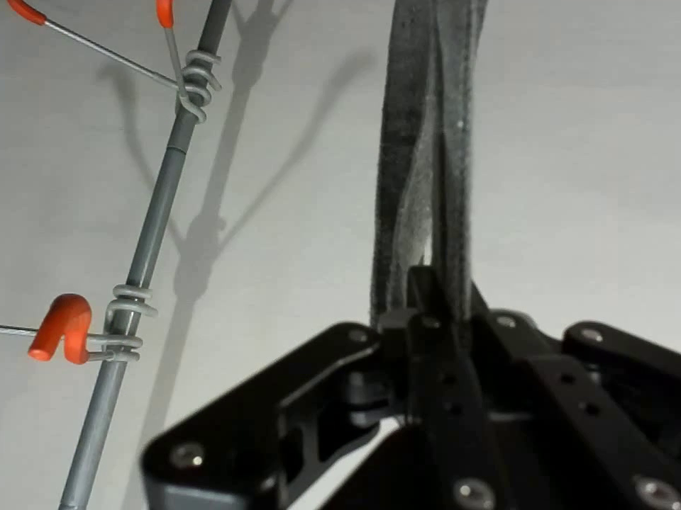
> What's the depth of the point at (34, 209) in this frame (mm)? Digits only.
931
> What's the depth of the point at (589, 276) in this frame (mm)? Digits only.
705
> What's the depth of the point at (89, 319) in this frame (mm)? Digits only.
396
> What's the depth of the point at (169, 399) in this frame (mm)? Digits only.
750
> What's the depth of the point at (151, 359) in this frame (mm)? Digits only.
779
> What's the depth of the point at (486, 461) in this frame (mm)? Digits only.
74
